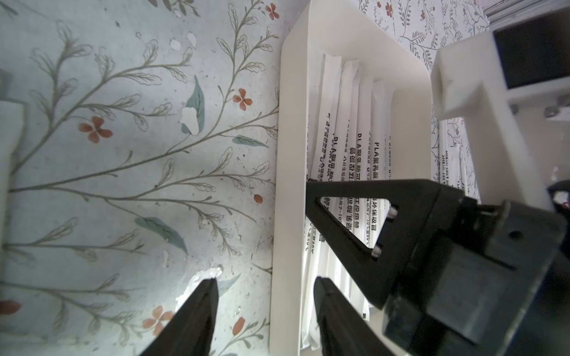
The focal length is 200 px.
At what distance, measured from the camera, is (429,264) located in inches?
3.56

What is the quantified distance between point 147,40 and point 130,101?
35mm

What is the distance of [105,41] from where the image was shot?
10.1 cm

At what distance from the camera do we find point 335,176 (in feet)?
0.58

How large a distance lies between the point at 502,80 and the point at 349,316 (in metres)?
0.12

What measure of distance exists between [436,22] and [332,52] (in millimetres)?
307

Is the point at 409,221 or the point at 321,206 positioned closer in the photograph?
the point at 409,221

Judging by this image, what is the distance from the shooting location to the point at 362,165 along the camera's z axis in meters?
0.20

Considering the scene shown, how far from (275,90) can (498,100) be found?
12.3 cm

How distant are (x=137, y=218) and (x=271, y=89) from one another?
0.12 metres

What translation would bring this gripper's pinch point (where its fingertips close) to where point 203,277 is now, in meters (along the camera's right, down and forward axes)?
(-0.042, 0.008, 0.028)

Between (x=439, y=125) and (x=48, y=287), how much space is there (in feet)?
1.52

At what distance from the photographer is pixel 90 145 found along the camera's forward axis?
9.7cm

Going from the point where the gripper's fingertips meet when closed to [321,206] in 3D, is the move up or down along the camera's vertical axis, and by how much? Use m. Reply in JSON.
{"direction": "up", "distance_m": 0.031}

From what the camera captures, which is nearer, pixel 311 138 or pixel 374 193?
pixel 374 193

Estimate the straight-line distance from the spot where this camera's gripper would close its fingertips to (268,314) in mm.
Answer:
70

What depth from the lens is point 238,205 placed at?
13.7 cm

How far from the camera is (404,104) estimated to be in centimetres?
23.5

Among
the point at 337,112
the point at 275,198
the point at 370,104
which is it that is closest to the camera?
the point at 275,198

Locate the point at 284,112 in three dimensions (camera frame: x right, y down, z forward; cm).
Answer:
(0.9, -4.4, 14.6)

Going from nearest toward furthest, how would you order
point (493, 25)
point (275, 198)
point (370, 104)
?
point (275, 198)
point (370, 104)
point (493, 25)

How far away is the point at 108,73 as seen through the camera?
0.330 ft

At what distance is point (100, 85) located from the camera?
0.325 ft

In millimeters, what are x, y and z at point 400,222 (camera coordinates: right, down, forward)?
(67, 23, 103)

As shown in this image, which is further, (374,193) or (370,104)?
(370,104)

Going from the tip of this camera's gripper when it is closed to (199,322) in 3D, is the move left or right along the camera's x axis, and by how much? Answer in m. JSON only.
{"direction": "left", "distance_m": 0.026}

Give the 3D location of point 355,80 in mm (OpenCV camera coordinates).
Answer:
(82, -88, 195)
